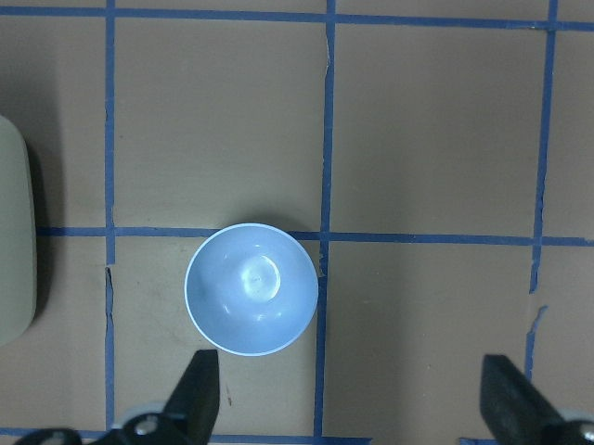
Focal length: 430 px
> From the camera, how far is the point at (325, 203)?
48.1 cm
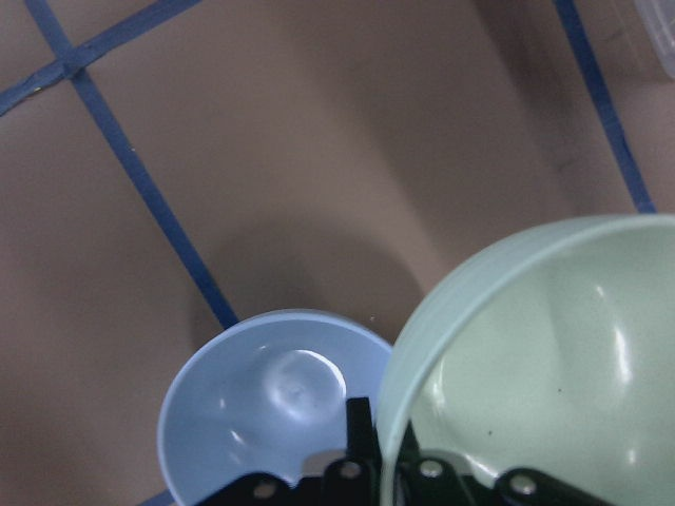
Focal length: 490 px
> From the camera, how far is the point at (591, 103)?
26.8 cm
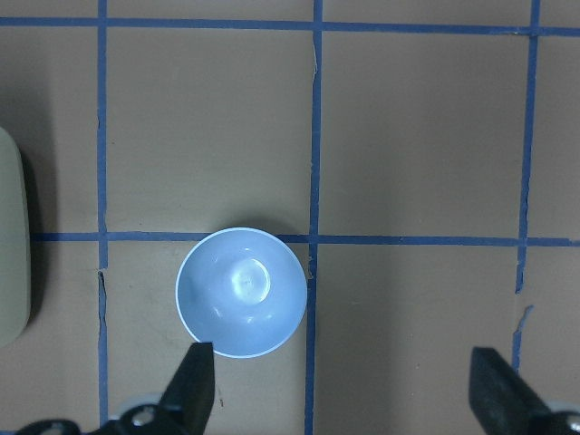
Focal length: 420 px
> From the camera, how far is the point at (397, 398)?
49.2 cm
